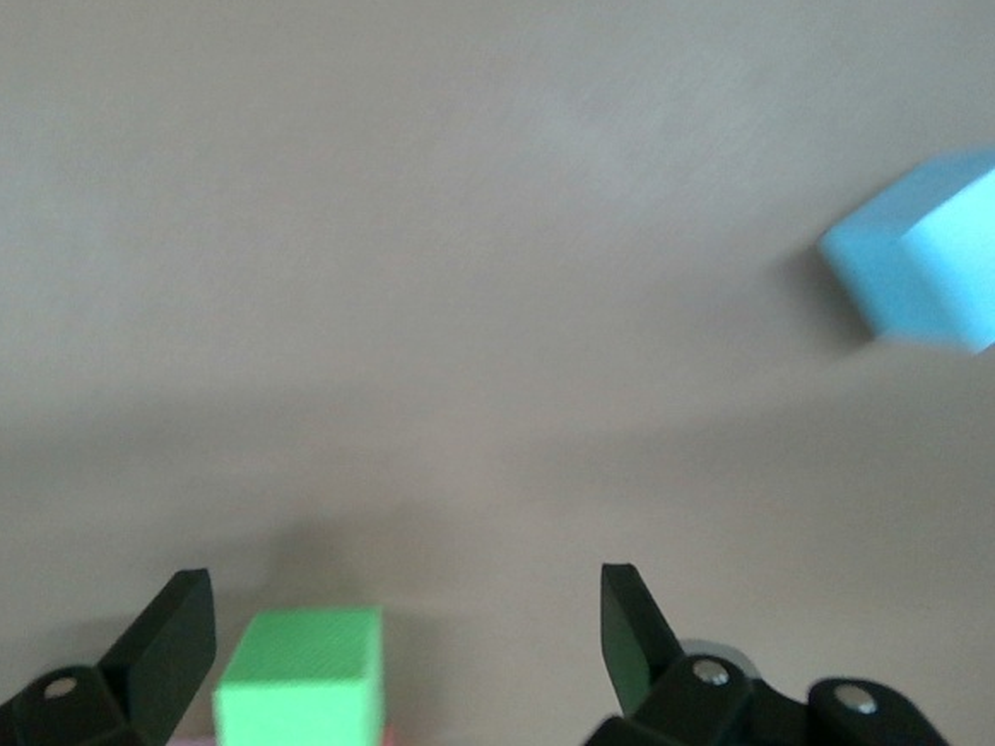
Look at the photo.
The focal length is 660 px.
Query: If the photo is cropped starting at the lower edge, would the light blue block at (x=913, y=254) be removed before the green block at (x=301, y=685)? Answer in JSON.
Result: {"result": "no"}
Query: If the light blue block at (x=913, y=254) and the green block at (x=301, y=685) swapped places, which way would the light blue block at (x=913, y=254) have to move across the image, left or right? Answer in JSON.
Result: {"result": "left"}
Query: Once the picture is given a quarter turn to the left, is the light blue block at (x=913, y=254) positioned lower or higher than the green block at (x=301, y=685)? Answer in JSON.
Result: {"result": "higher"}
